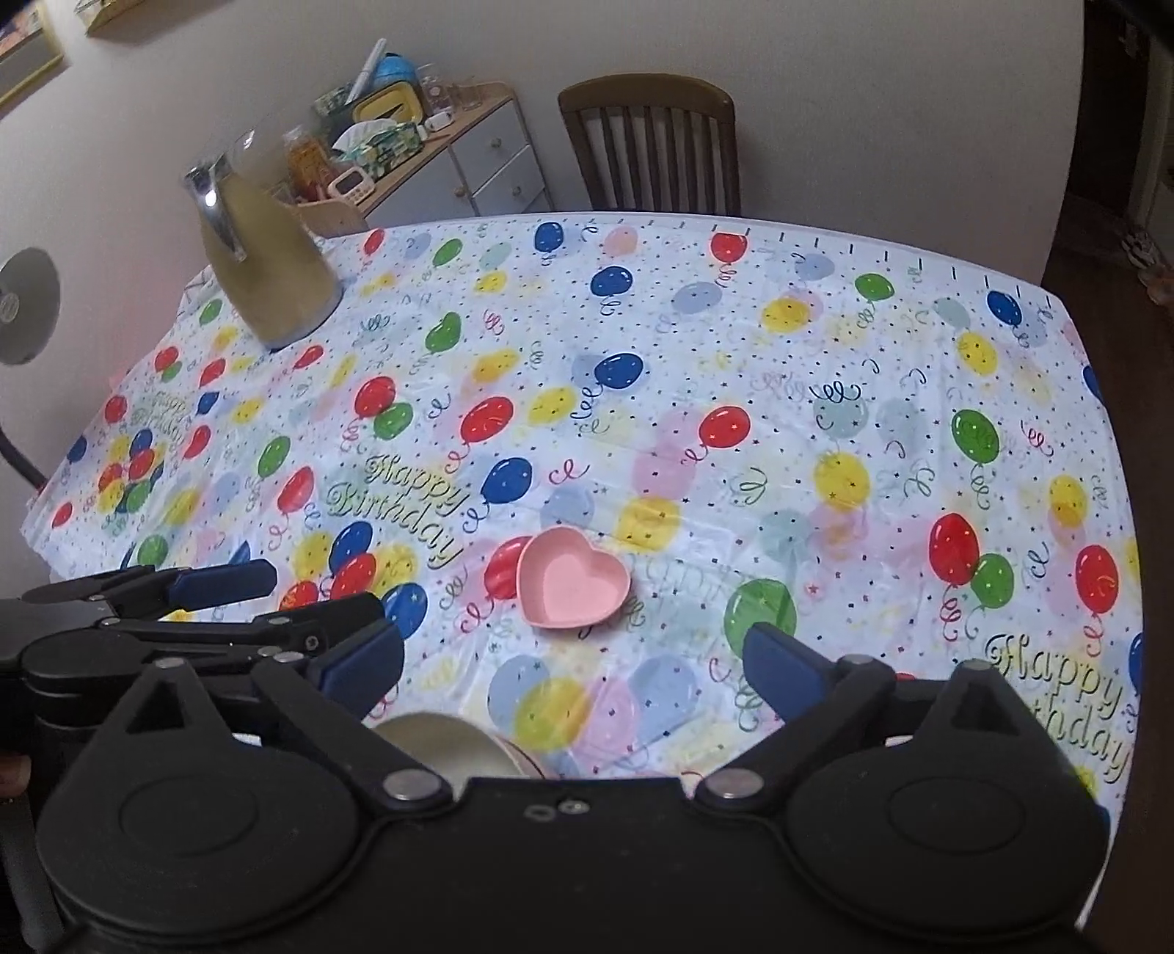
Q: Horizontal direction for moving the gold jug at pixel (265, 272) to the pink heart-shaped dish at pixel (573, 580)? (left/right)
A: Right.
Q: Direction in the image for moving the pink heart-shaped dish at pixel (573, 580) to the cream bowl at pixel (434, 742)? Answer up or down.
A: Down.
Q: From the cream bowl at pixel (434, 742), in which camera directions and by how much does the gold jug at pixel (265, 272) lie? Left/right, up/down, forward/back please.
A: Left by 12.2 inches; up by 15.4 inches; forward by 12.2 inches.
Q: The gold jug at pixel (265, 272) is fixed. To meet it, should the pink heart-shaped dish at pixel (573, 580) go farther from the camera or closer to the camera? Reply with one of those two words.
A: Farther.
